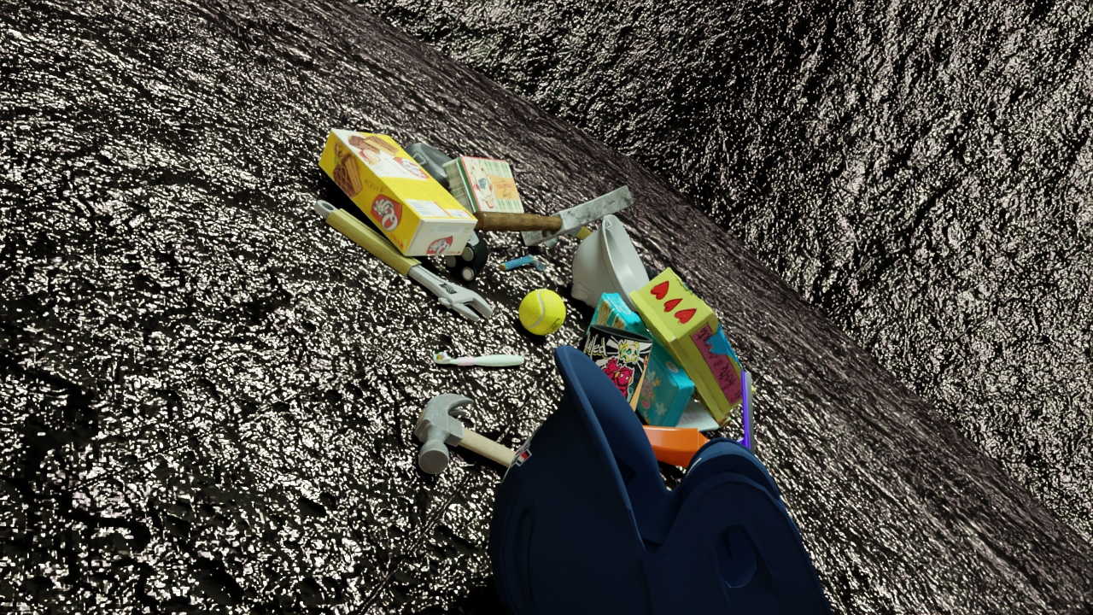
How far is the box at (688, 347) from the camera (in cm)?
112.8
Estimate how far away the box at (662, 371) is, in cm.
114.9
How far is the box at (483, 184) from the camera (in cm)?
142.8
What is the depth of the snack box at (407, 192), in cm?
110.8
